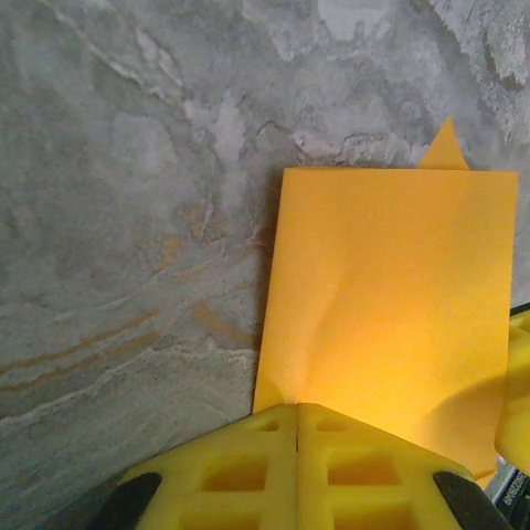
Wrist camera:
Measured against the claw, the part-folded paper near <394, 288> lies right.
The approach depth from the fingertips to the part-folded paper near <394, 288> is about 21 mm.
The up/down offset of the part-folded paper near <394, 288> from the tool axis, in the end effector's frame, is 23 mm up.
